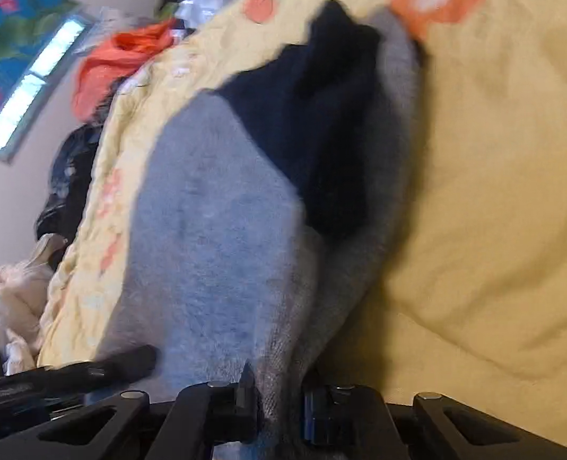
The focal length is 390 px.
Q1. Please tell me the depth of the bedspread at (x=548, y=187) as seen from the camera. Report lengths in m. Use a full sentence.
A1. The range from the camera to the bedspread at (x=548, y=187) is 0.111m.

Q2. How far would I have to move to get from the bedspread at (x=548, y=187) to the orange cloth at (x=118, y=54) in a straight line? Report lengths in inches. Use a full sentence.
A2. The actual distance between the bedspread at (x=548, y=187) and the orange cloth at (x=118, y=54) is close to 41.2in.

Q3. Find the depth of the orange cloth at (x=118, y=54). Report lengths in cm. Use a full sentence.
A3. The z-distance from the camera to the orange cloth at (x=118, y=54) is 90.3cm.

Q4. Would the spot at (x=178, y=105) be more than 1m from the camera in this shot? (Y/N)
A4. N

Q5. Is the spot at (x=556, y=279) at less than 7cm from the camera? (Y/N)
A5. N

